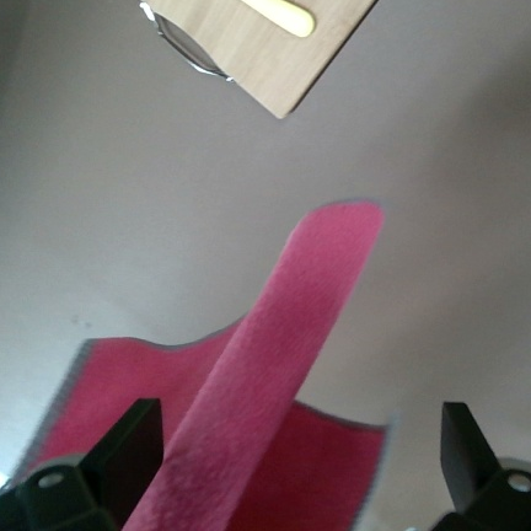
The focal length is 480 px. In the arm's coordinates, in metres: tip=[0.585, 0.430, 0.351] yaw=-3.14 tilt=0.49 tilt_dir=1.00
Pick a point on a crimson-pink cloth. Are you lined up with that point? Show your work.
Crimson-pink cloth: at (256, 460)
Where the gripper would land: (360, 277)
Gap right in the image ≈ -0.013 m
Gap up in the image ≈ -0.010 m
Image right, in the arm's axes = (cos(yaw), sin(yaw)) = (cos(-3.14), sin(-3.14)) = (-1.000, -0.002)
Image up, in the arm's axes = (-sin(yaw), cos(yaw)) = (0.002, -1.000)
Move = gap right × image right + gap up × image up = -0.013 × (-1.000, -0.002) + (-0.010) × (0.002, -1.000) = (0.013, 0.010) m
Goal = tip + move = (0.585, 0.430) + (0.013, 0.010) = (0.598, 0.440) m
Distance to move = √(0.013² + 0.010²) = 0.016 m
Lined up (within 0.02 m)? 0.016 < 0.02, so yes
